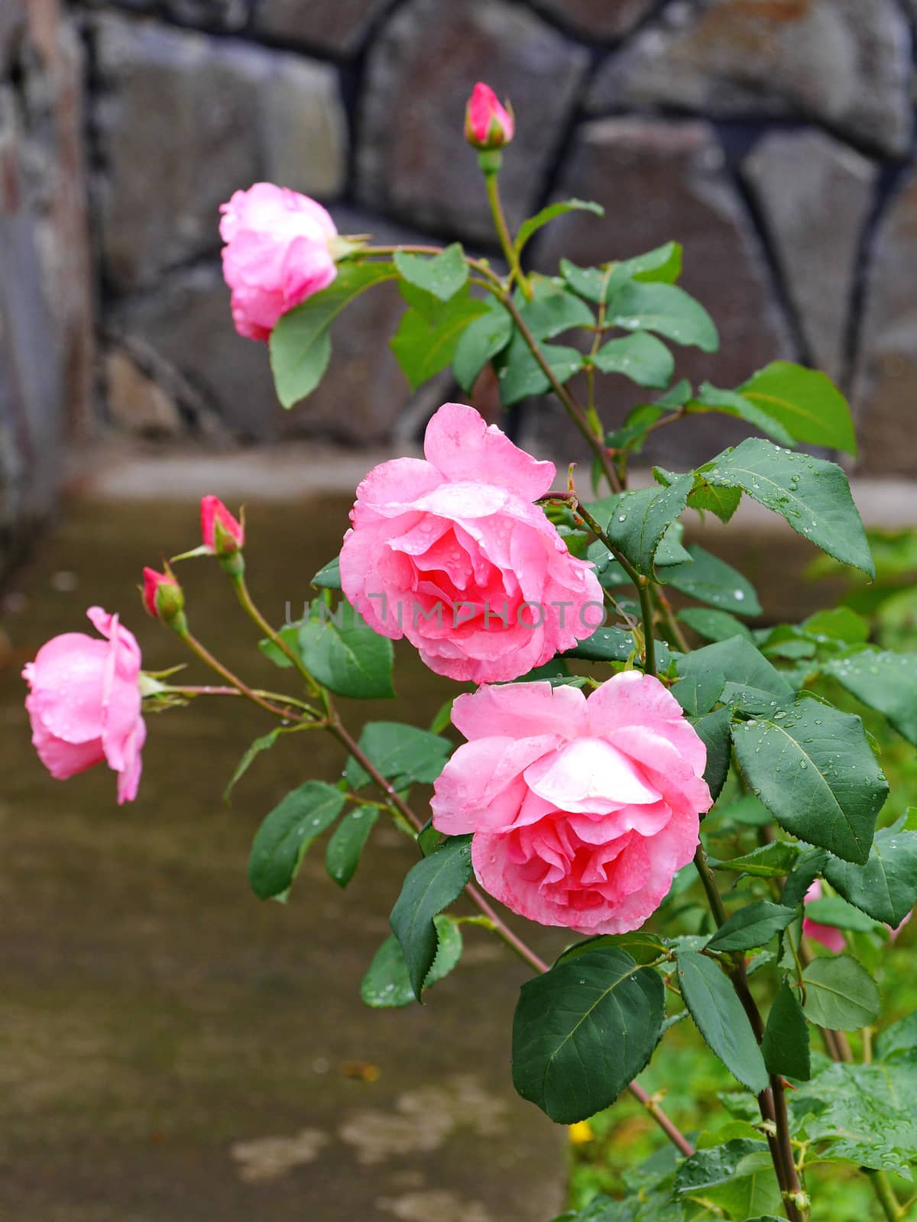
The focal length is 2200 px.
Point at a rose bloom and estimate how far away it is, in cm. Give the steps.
Position in the image: (576, 798)
Opposite edges: (454, 757), (696, 840)
Apparent size = sqrt((696 - 454)^2 + (840 - 757)^2) = 256 px
Real size: about 8.1 cm
Distance from the camera = focal length * real size / apparent size = 2200 * 8.1 / 256 = 69.6 cm
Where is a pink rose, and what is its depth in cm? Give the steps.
Position in the image: (466, 555)
Opposite edges: (403, 460), (539, 665)
Apparent size = sqrt((539 - 403)^2 + (665 - 460)^2) = 246 px
Real size: about 8.0 cm
Distance from the camera = focal length * real size / apparent size = 2200 * 8.0 / 246 = 71.5 cm
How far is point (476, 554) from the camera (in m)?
0.70
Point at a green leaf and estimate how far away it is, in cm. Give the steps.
Position in the image: (584, 1032)
Opposite edges: (536, 1104), (633, 959)
Apparent size = sqrt((633 - 536)^2 + (1104 - 959)^2) = 174 px
Real size: about 5.9 cm
Distance from the camera = focal length * real size / apparent size = 2200 * 5.9 / 174 = 74.6 cm
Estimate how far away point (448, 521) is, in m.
0.70
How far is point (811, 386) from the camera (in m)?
1.01
